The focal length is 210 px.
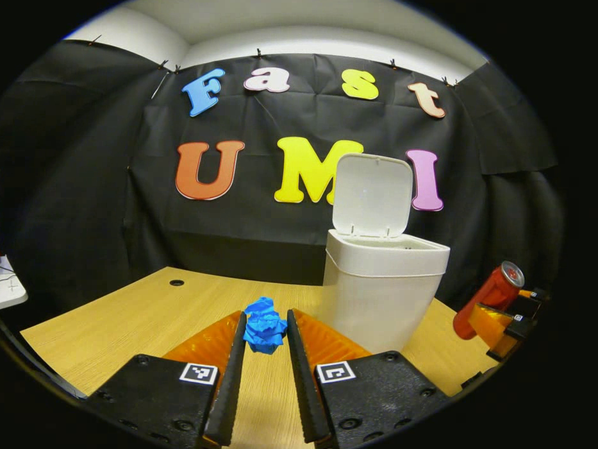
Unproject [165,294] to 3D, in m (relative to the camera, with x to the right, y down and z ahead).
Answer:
(-0.355, 0.217, 0.435)

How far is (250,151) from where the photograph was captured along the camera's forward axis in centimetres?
70.5

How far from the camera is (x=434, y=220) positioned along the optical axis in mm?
709

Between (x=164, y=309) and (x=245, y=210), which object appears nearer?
(x=164, y=309)

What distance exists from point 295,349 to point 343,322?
0.609 ft

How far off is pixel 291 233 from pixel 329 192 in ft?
0.709

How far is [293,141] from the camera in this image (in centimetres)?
71.2

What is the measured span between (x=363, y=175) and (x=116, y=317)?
634 mm

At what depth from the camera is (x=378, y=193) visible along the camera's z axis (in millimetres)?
402

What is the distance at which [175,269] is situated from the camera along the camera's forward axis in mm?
629

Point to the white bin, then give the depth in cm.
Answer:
(384, 294), 23.5 cm

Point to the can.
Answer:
(492, 297)

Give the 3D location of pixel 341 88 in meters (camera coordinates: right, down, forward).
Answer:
(0.218, -0.685, 0.717)

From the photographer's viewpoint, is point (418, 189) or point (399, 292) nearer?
point (399, 292)

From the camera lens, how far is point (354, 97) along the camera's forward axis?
2.396 feet

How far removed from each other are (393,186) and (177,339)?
555 millimetres

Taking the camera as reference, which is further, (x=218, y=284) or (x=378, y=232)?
(x=218, y=284)

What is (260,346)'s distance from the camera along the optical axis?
107 millimetres

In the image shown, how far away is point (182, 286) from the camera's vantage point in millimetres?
509

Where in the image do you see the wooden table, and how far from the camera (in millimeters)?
(130, 319), 278 millimeters
